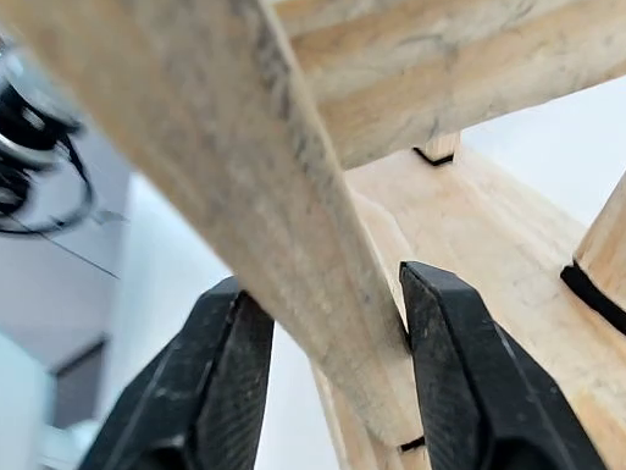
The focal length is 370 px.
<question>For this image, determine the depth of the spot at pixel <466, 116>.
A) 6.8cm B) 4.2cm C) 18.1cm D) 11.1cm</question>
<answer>A</answer>
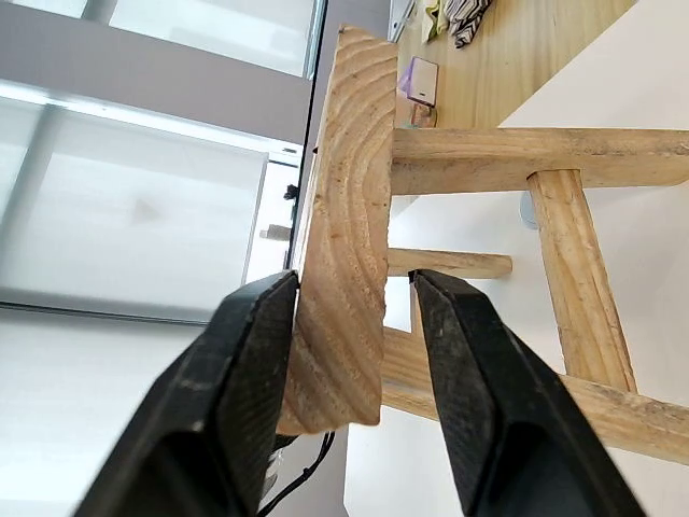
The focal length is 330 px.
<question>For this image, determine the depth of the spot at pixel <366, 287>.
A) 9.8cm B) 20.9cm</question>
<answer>A</answer>
